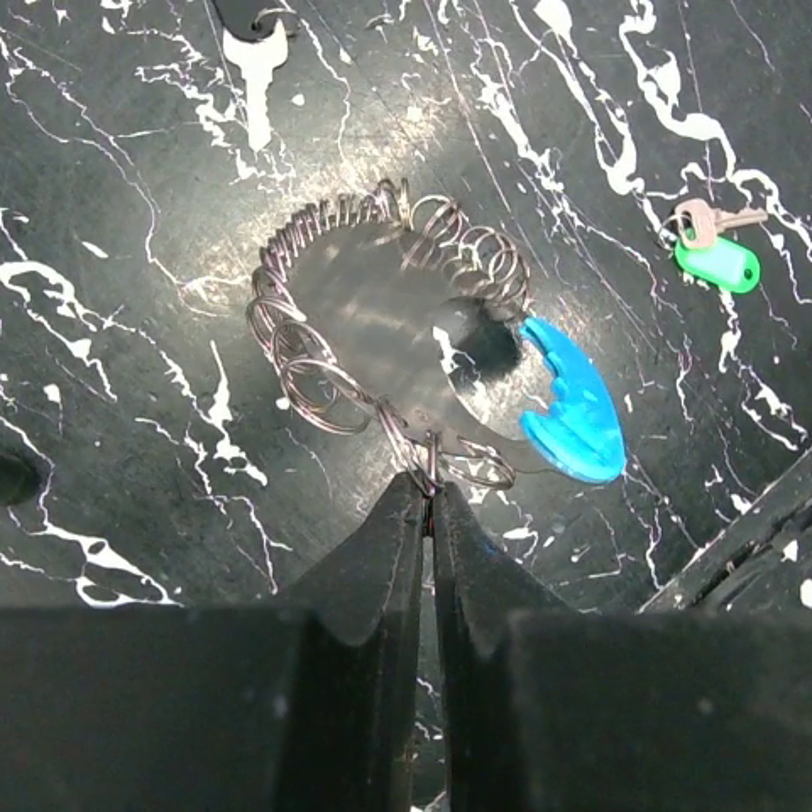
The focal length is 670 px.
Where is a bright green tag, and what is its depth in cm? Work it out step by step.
Pixel: (728, 263)
Edges: (709, 282), (727, 240)
Span in pixels = sqrt((727 - 709)^2 + (282 - 240)^2) = 46 px
True span ≈ 2.2 cm
Depth = focal length * true span / span in pixels = 670 * 2.2 / 46 = 32.0 cm
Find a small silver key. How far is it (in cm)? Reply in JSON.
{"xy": [697, 220], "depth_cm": 31.8}
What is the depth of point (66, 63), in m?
0.252
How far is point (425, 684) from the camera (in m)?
0.109
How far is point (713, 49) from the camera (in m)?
0.314
